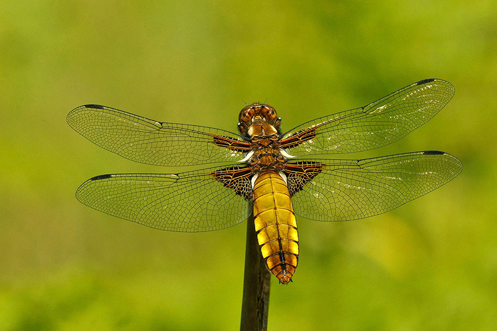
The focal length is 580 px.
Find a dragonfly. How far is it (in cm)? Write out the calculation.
Pixel: (266, 169)
Opposite edges: (76, 190), (452, 156)
Apparent span = √((452 − 76)² + (190 − 156)²) = 378 px
Real span ≈ 7.0 cm
Distance = focal length × real span / apparent span = 580 × 7.0 / 378 = 10.7 cm
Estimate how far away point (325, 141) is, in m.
0.11
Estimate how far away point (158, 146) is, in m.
0.11
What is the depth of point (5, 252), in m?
0.13
